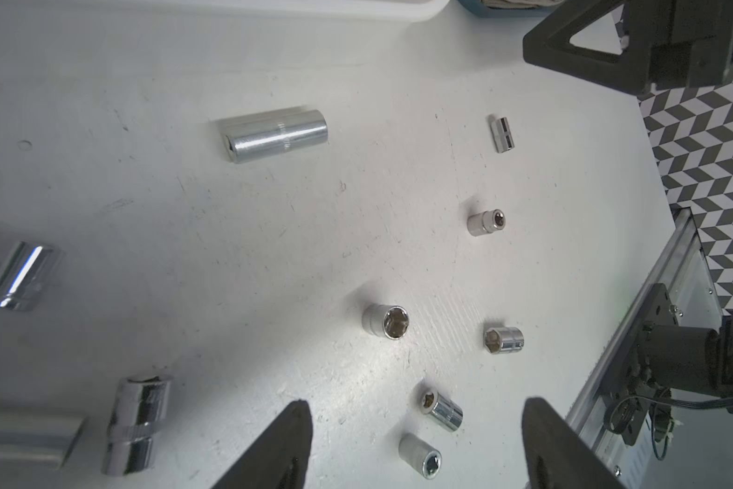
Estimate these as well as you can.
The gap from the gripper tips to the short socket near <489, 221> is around 15 cm.
